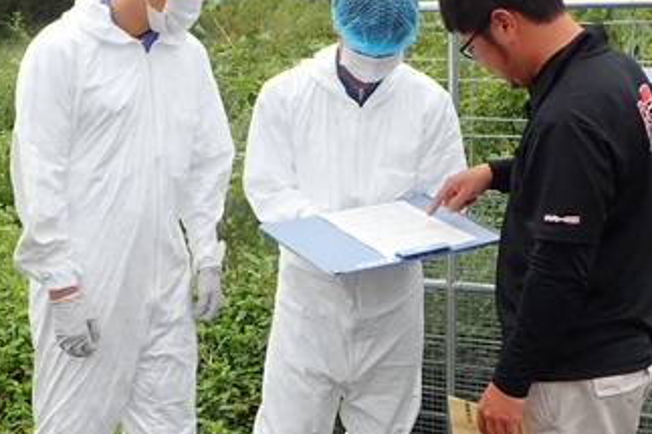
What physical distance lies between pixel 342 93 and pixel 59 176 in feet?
2.52

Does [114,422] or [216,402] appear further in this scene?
[216,402]

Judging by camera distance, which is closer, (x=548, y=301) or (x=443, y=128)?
(x=548, y=301)

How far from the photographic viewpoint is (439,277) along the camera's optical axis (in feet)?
10.7

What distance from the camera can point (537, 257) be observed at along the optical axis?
6.99ft

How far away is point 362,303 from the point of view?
9.23ft

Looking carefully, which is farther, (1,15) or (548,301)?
(1,15)

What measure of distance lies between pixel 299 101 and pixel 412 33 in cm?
34

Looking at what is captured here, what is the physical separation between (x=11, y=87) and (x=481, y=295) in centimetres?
580

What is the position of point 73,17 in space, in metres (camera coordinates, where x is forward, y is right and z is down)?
(2.64, -0.62, -0.49)

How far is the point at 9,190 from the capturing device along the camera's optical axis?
6.34 meters

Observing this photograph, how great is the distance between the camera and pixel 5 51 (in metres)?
11.5

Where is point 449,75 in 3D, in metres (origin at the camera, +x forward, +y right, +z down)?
(3.19, 0.36, -0.41)

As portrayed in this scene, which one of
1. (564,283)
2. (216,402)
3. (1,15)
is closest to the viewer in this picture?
(564,283)

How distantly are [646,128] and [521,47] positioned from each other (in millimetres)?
300

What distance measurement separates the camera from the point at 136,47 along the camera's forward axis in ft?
8.80

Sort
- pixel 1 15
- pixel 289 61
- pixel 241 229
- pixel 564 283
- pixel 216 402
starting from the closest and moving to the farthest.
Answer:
pixel 564 283, pixel 216 402, pixel 241 229, pixel 289 61, pixel 1 15

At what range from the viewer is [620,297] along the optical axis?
2260 millimetres

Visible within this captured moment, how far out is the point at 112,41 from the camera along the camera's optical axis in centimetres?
264

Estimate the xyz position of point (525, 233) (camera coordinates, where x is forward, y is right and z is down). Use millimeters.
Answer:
(2270, 416, 34)

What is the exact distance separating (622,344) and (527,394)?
0.22 metres

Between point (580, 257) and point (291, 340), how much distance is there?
0.99 meters

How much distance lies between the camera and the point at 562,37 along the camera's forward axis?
2.26m
